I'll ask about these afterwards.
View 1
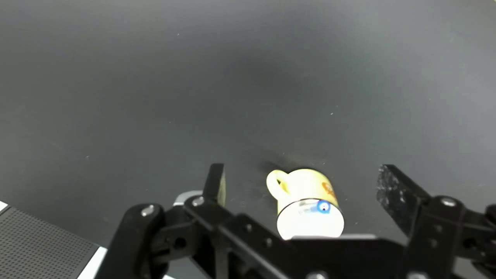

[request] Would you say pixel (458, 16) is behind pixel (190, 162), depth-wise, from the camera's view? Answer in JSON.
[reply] {"value": false}
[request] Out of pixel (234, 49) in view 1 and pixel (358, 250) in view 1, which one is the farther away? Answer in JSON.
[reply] {"value": "pixel (234, 49) in view 1"}
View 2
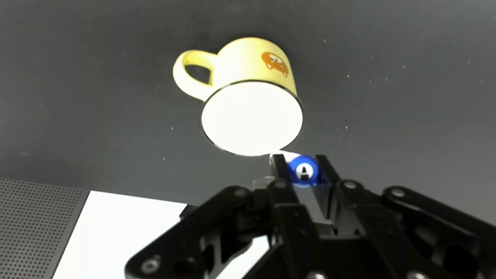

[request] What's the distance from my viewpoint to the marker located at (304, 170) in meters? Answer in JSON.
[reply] {"value_m": 0.153}
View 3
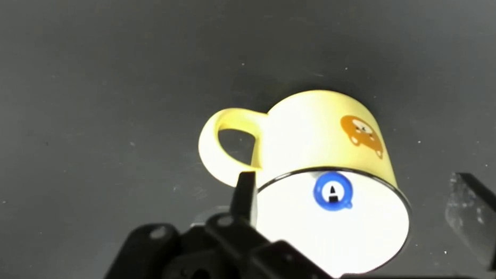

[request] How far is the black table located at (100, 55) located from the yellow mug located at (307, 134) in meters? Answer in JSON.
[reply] {"value_m": 0.146}
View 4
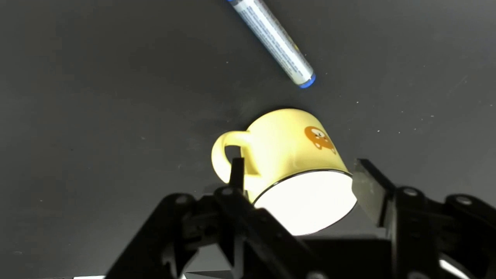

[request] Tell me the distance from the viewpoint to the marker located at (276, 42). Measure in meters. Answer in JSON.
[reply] {"value_m": 0.224}
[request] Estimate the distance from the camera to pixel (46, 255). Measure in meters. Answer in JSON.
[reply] {"value_m": 0.382}
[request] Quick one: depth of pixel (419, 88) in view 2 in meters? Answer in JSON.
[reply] {"value_m": 0.345}
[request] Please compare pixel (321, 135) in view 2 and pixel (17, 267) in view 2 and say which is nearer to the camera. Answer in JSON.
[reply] {"value": "pixel (321, 135) in view 2"}
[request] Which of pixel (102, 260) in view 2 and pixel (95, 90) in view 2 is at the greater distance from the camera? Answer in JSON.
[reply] {"value": "pixel (102, 260) in view 2"}
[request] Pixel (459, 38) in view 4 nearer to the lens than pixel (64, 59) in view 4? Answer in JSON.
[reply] {"value": false}
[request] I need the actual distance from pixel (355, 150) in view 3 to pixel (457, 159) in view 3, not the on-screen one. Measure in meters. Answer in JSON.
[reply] {"value_m": 0.135}
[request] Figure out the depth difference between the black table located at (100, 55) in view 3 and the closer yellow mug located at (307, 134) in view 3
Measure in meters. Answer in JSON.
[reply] {"value_m": 0.046}
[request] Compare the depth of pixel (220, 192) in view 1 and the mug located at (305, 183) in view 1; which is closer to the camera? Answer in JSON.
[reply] {"value": "pixel (220, 192) in view 1"}
